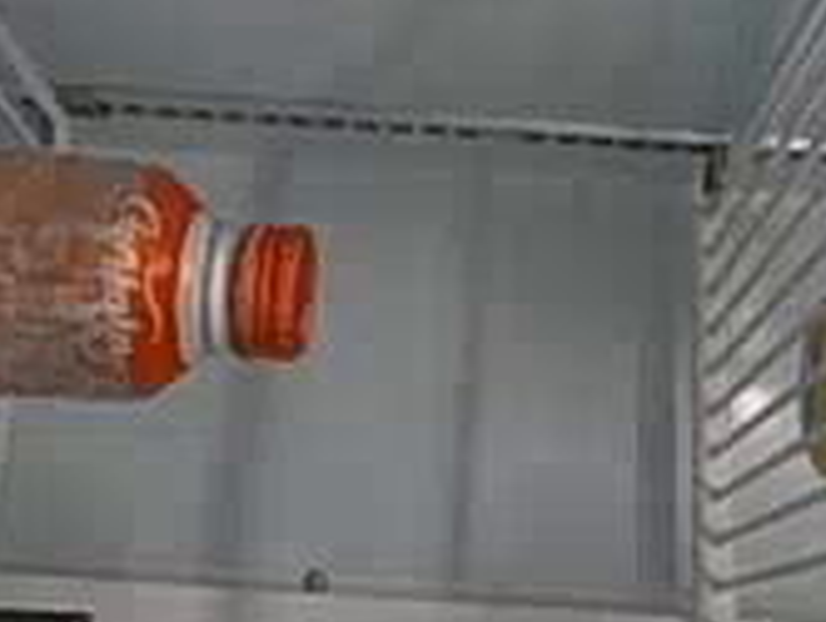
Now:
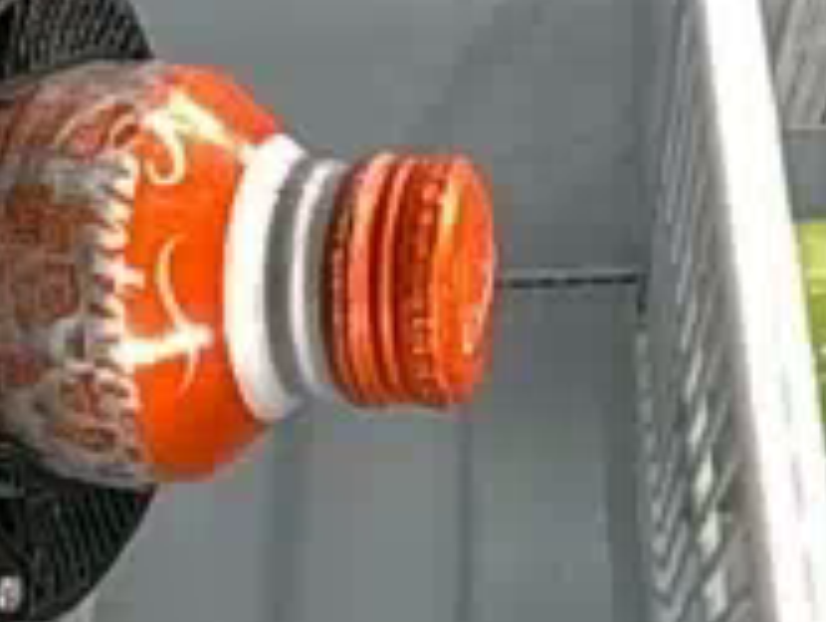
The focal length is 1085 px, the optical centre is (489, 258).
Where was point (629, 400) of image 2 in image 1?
[684, 296]
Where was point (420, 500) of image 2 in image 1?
[415, 389]
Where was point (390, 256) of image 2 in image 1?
moved
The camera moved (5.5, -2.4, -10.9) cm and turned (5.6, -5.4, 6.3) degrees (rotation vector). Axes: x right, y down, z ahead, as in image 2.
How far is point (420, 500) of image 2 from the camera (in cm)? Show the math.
Match in image 1: (415, 389)
Lens distortion: small
With the camera's turn undone = (415, 389) rotated by (-5.6, 5.4, -6.3) degrees = (538, 500)
Shift in x = 538 - 420 = 118 px
Pixels from centre = 538 - 489 = 49 px
Depth = (focal length * move right - pixels from centre * move ahead) / shift = (1085 * 5.5 - 49 * (-10.9)) / 118 = (5967.5 - (-534.1)) / 118 = 6501.6 / 118 = 55.1 cm
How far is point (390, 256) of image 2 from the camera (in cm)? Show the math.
Match in image 1: it moved, so can't triangulate
Estimated depth ≈ 13.8 cm
